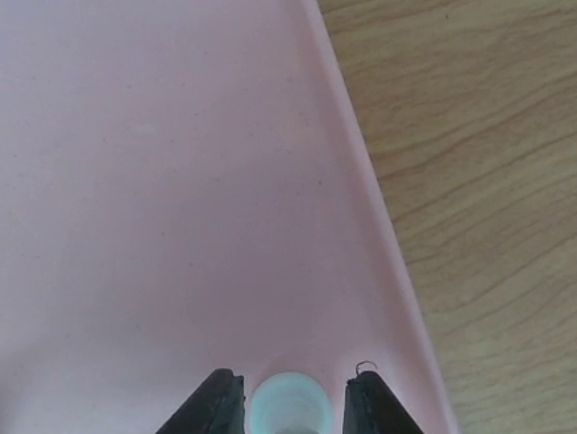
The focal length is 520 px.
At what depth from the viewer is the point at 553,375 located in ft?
0.413

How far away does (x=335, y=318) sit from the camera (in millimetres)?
120

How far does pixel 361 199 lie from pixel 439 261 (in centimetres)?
2.5

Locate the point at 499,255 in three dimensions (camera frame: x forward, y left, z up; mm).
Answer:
(125, -51, -9)

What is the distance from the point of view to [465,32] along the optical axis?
12.3cm

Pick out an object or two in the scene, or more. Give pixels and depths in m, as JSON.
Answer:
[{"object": "tray", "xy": [70, 166], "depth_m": 0.116}]

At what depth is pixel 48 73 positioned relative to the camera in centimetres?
11.6

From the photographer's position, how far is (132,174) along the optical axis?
0.117 meters

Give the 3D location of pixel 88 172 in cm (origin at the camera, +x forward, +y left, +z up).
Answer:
(11.7, 4.5, 1.0)

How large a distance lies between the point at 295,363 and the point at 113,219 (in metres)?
0.053

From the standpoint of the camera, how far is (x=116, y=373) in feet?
0.387

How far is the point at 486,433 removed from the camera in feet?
0.412

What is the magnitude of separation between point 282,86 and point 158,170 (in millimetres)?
34

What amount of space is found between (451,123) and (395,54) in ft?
0.069

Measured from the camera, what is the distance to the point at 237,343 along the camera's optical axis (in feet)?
0.391
